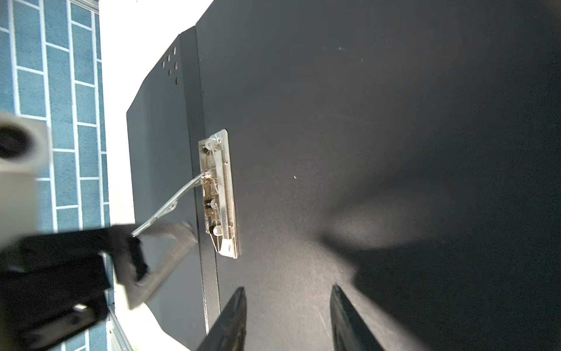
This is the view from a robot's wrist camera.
Which word wrongly describes where the folder at 364,121 is relative to the metal clip at 218,194, left or right?
left
To make space for a caption beside the metal clip at 218,194, away from the folder at 364,121, should the image be padded on the right or left edge?
left
Suppose a radar at the camera lens pinged once. Would the echo off the metal clip at 218,194 arrive after the echo off the folder at 364,121?
yes
